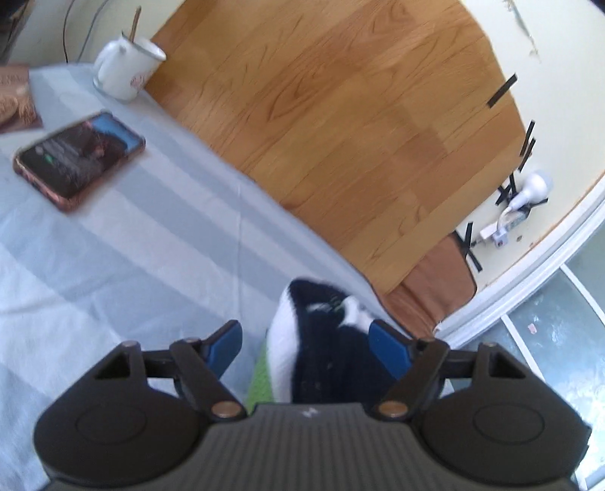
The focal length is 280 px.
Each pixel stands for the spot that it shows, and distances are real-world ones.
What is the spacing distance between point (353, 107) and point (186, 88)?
0.985 ft

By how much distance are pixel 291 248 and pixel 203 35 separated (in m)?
0.400

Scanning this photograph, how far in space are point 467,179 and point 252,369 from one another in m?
0.616

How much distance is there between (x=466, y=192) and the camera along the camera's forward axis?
587 millimetres

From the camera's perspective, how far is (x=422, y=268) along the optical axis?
2.292ft

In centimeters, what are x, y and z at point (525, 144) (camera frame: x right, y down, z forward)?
(55.9, -29.5, 51.8)

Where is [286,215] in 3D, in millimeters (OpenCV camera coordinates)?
(-41, -81, 524)

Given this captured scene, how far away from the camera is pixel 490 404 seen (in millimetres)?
53

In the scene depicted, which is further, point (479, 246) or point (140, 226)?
point (479, 246)

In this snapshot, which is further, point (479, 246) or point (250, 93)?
point (479, 246)

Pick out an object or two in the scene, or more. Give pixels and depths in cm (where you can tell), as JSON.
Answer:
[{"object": "wooden board", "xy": [340, 132], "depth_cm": 48.3}, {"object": "phone", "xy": [79, 158], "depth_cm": 16.7}, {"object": "garment", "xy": [321, 340]}, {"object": "white mug", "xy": [126, 70], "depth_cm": 25.0}, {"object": "striped tablecloth", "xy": [132, 245], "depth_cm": 18.7}]

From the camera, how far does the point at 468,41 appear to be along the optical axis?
1.177ft

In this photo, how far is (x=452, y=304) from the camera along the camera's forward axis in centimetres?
82.7

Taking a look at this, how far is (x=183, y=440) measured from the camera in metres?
0.047

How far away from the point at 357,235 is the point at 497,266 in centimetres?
54.2

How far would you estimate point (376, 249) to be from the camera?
2.131 ft

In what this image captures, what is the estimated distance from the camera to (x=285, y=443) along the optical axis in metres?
0.048

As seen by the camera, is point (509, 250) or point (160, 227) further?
point (509, 250)
